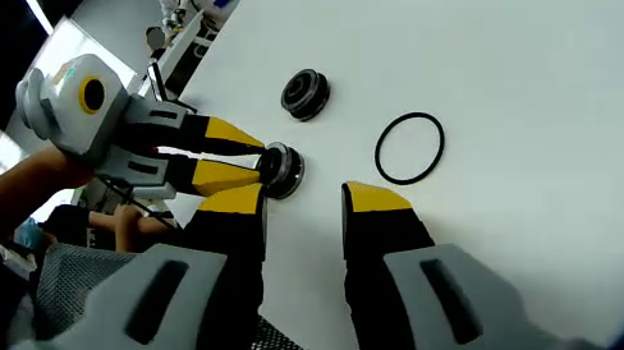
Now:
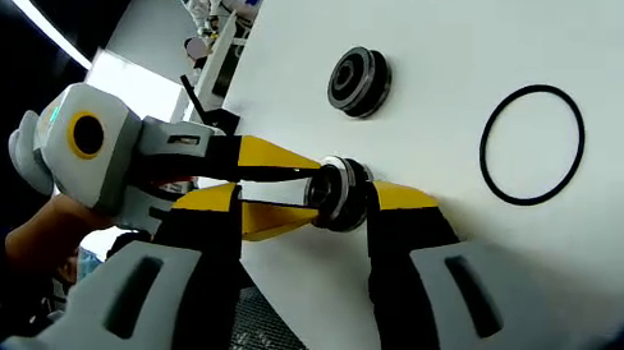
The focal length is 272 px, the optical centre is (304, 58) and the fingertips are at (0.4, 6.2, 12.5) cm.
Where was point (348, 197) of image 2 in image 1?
[285, 172]
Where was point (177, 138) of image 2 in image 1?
[157, 113]
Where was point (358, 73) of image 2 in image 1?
[305, 87]
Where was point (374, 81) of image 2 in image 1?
[315, 94]
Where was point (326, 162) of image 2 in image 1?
[273, 146]
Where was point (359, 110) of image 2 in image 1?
[302, 114]
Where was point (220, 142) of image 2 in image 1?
[192, 119]
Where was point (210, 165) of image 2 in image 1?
[183, 135]
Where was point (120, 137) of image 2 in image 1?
[113, 104]
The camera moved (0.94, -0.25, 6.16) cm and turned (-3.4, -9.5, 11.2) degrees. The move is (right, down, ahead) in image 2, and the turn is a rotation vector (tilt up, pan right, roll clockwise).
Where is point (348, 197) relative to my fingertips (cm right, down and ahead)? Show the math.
Match in image 1: (285, 172)
Lens distortion: too large to triangulate
Depth by eye ~ 11.9 cm
Right of the camera ~ 2.2 cm
Down from the camera ~ 6.8 cm
From the fingertips = (right, down, depth) - fingertips = (2.2, 6.8, 11.9) - (0.4, 6.2, 12.5) = (1.8, 0.6, -0.6) cm
Between the fingers? yes
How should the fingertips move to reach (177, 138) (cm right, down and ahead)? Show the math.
Match in image 1: (157, 113)
Lens distortion: noticeable, but triangulation still works here
Without the rotation = (157, 113) rotated by (3.4, 9.5, -11.2) degrees = (223, 114)
Shift in x = 223 - 177 = 46 px
Pixels from centre = 223 - 304 = -81 px
Depth = (focal length * move right - pixels from centre * move ahead) / shift = (272 * 0.94 - (-81) * 6.16) / 46 = (255.68 - (-498.96)) / 46 = 754.64 / 46 = 16.4 cm
Right of the camera ~ -8.6 cm
Down from the camera ~ 5.5 cm
From the fingertips = (right, down, depth) - fingertips = (-8.6, 5.5, 16.4) - (0.4, 6.2, 12.5) = (-9.0, -0.7, 3.9) cm
Between the fingers? no
